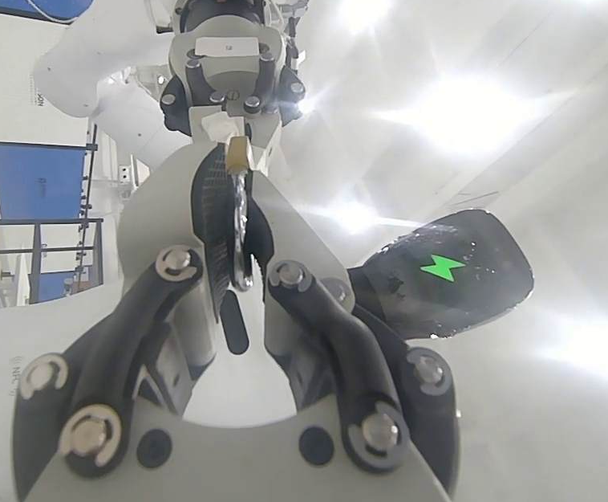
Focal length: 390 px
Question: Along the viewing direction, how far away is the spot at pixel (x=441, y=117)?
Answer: 436 cm

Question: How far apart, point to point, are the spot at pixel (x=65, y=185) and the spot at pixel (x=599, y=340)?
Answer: 550 cm

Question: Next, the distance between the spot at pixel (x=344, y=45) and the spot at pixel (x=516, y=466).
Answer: 483 cm

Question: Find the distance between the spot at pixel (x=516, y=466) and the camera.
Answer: 375 cm

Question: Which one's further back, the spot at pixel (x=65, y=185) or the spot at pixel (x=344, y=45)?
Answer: the spot at pixel (x=344, y=45)

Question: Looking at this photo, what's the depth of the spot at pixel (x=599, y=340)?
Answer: 376 cm

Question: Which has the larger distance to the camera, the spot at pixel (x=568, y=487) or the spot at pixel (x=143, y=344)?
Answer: the spot at pixel (x=568, y=487)

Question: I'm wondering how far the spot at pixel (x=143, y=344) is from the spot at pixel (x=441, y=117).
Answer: 481 cm

